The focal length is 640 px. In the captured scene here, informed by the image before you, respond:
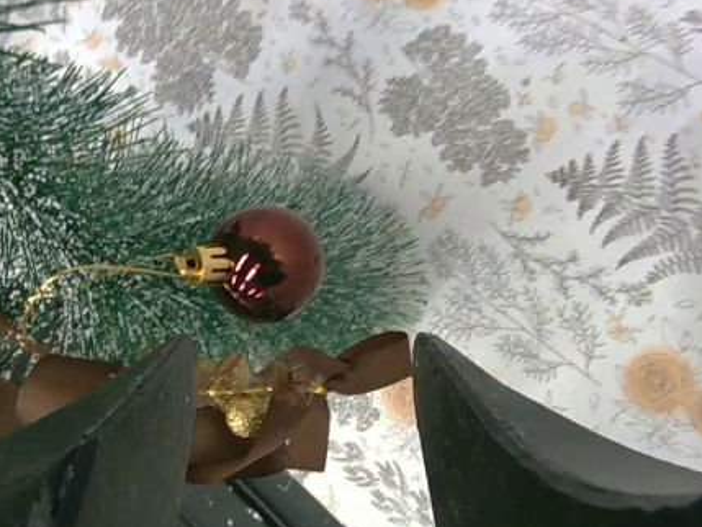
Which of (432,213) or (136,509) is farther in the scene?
(432,213)

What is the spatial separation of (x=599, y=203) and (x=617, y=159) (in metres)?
0.034

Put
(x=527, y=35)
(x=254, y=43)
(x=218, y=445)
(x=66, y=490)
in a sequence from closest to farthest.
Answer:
1. (x=66, y=490)
2. (x=218, y=445)
3. (x=527, y=35)
4. (x=254, y=43)

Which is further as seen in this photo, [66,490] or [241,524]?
[241,524]

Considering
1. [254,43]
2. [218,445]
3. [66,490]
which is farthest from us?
[254,43]

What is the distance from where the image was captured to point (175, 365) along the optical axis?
0.413ft

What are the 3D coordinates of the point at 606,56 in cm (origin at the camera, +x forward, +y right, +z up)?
(47.2, 18.3, 14.9)

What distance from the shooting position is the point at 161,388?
0.113m

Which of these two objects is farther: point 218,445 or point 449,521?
point 218,445

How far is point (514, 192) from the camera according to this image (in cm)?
47.9

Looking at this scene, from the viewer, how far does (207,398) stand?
19.5cm

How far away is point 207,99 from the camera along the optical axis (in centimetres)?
52.2

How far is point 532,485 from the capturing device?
70mm

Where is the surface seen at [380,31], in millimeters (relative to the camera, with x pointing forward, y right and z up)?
(500, 22, 179)

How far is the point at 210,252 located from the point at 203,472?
0.212ft

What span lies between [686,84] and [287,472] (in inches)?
16.04

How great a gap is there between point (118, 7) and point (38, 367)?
1.481ft

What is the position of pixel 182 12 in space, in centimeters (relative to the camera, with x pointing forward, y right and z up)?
(52.9, -14.2, 21.1)

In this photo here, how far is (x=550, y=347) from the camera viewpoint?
1.542ft

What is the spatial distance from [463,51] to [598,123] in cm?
11.1

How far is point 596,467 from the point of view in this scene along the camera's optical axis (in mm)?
74

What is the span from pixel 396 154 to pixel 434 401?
0.388 meters

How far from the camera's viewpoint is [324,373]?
0.277 metres
